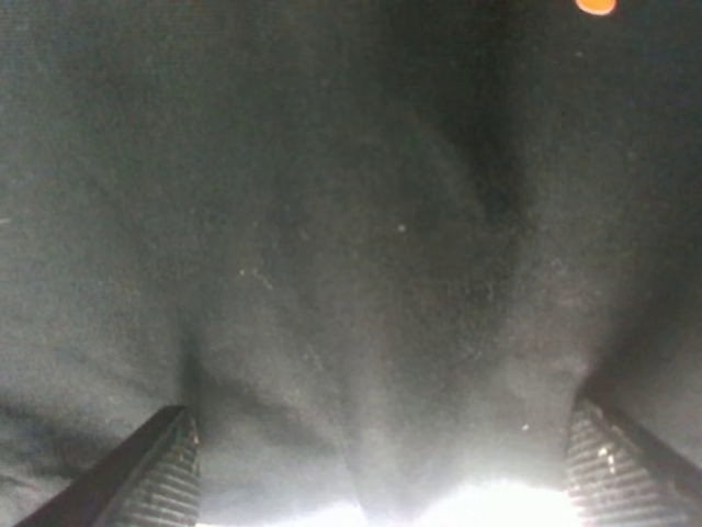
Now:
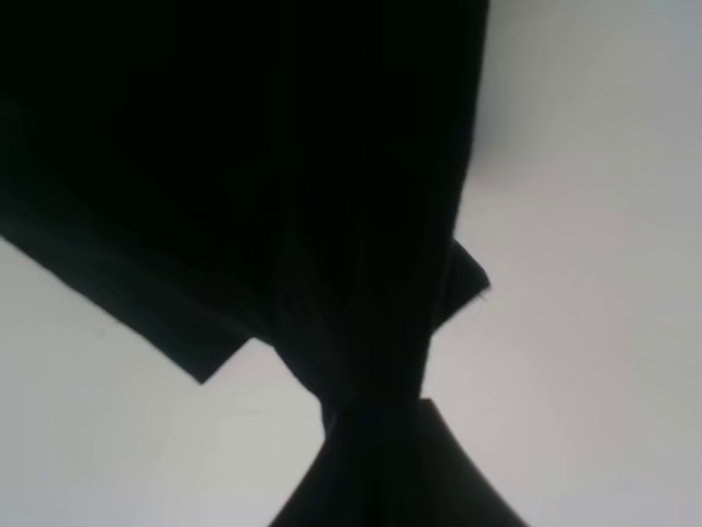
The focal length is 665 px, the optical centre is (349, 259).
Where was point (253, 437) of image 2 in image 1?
out of view
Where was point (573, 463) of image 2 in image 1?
out of view
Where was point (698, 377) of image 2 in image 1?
out of view
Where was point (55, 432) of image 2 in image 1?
out of view
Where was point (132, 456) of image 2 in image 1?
out of view
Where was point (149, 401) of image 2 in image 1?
out of view
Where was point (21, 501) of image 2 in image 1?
out of view
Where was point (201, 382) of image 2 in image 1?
out of view
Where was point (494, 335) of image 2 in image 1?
out of view
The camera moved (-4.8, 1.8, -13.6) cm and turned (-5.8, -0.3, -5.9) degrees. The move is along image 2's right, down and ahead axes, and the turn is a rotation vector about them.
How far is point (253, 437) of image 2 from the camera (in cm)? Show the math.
Match in image 1: out of view, so can't triangulate
Depth ≈ 32.5 cm
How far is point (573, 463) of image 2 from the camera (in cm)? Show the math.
Match in image 1: out of view, so can't triangulate
Depth ≈ 29.2 cm
